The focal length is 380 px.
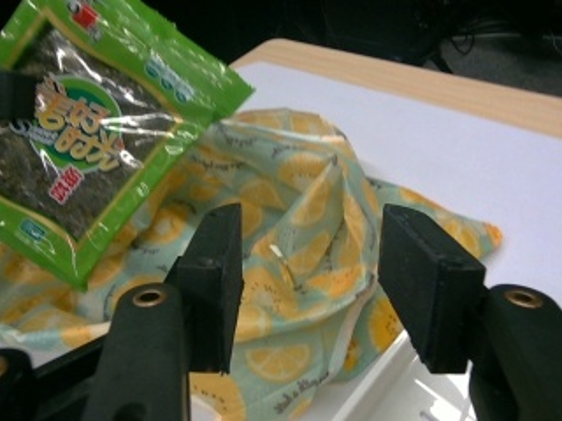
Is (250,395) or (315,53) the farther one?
(315,53)

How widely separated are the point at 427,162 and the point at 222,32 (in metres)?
1.425

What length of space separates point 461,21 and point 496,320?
7.074ft

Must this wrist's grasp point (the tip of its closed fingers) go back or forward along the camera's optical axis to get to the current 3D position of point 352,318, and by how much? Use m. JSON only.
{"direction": "forward", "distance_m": 0.101}

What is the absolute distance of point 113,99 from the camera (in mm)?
212

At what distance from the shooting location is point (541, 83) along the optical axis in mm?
1465

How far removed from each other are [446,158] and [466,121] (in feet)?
0.193

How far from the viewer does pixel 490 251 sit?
27.1cm

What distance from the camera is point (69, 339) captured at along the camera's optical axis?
0.194m

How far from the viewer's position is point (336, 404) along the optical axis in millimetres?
221

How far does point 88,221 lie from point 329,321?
149 millimetres

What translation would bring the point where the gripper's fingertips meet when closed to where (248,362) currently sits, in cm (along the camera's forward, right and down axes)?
(9.2, -2.6, 7.5)

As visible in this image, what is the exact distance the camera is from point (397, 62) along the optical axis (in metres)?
1.683

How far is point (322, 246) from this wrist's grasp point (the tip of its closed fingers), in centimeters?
13.0

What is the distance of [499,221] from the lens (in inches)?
11.27

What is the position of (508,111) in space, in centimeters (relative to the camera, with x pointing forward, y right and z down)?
(39.6, 23.7, -10.3)

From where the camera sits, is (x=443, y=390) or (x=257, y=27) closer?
(x=443, y=390)

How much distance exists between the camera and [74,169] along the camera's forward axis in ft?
0.702

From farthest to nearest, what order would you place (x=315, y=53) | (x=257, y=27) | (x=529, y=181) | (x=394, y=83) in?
1. (x=257, y=27)
2. (x=315, y=53)
3. (x=394, y=83)
4. (x=529, y=181)

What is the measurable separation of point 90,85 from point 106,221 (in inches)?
3.02

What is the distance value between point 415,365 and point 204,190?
0.203 m

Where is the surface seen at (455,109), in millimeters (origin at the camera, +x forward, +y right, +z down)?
(414, 190, -110)

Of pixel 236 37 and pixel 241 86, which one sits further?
pixel 236 37

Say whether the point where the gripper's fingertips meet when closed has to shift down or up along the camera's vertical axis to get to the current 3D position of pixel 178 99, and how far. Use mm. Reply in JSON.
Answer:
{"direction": "up", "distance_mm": 69}

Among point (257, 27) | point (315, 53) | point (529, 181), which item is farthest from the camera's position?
point (257, 27)

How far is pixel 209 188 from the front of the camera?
31.9 centimetres

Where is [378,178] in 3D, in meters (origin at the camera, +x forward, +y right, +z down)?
(0.340, 0.086, -0.029)
